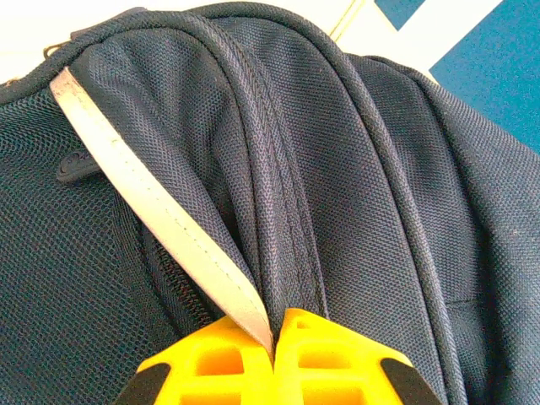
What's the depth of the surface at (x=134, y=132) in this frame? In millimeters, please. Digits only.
85

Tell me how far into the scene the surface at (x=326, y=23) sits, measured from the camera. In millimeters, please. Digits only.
799

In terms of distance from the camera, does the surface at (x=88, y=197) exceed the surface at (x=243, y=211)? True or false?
true

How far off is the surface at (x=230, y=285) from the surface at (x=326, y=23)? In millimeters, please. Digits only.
866

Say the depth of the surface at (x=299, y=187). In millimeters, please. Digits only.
103

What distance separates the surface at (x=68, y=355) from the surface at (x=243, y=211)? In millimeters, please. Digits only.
76

